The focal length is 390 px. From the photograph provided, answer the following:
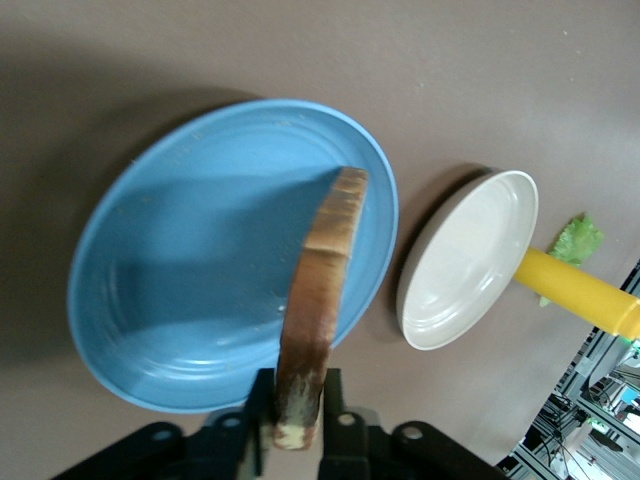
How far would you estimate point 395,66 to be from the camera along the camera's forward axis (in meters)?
0.243

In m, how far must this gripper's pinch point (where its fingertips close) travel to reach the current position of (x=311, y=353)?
0.043

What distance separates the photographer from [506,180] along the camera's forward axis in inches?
14.18

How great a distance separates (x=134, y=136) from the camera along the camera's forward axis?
0.173 m

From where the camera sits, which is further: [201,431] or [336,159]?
[336,159]

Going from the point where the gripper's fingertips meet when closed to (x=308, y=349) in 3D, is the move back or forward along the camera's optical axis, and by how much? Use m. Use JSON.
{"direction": "back", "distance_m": 0.034}

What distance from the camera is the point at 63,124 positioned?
0.156 m

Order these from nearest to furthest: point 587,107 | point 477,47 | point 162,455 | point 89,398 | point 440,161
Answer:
point 162,455, point 89,398, point 477,47, point 440,161, point 587,107

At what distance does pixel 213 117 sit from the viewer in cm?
17.2

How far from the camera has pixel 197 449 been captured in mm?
108

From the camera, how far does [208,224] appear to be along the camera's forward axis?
0.208 m

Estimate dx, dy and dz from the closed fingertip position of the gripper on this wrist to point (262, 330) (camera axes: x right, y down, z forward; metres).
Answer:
(-0.032, -0.003, 0.104)

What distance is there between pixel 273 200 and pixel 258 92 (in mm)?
60

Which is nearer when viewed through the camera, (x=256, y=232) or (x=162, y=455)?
(x=162, y=455)

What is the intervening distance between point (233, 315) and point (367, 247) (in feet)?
0.353

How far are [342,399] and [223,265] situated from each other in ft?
0.391

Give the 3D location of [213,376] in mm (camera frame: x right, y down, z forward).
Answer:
(-72, 87, 254)

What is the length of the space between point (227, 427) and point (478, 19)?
29.2 cm

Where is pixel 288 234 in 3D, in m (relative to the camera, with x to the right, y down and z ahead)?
(-0.022, -0.006, 0.245)

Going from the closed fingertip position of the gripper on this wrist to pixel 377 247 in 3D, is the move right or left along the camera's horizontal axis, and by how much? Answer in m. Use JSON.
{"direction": "right", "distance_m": 0.051}

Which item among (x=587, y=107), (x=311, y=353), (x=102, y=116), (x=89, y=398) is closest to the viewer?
(x=311, y=353)

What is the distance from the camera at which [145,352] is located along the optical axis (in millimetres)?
219

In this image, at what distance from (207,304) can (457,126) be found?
0.231 meters

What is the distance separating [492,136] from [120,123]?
0.298 meters

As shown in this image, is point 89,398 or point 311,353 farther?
point 89,398

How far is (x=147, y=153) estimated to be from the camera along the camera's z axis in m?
0.165

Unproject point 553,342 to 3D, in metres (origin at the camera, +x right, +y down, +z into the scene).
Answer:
(0.544, 0.232, 0.908)
